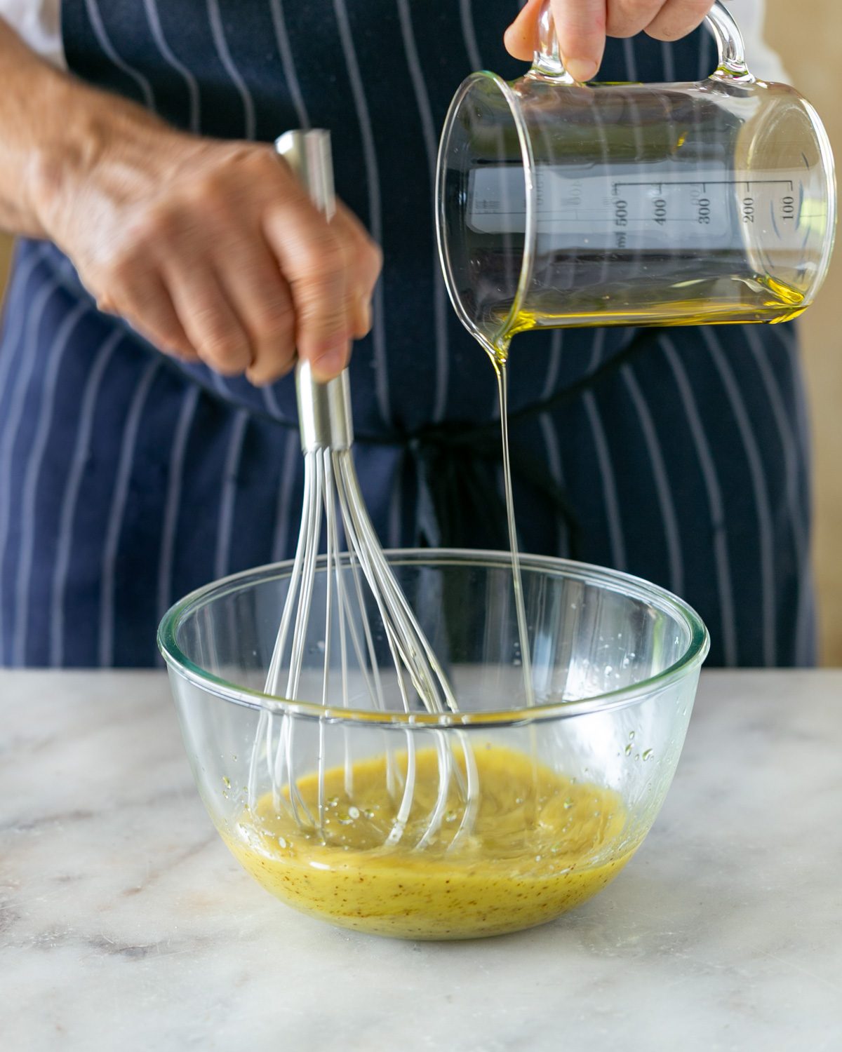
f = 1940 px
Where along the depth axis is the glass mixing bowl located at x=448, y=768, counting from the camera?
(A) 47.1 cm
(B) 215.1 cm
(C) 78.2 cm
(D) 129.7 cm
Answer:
(C)
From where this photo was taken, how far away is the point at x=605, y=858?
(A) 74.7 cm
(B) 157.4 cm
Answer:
(A)
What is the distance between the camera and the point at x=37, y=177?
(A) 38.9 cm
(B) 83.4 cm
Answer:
(B)
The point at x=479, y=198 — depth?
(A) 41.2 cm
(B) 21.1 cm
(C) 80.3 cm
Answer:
(C)
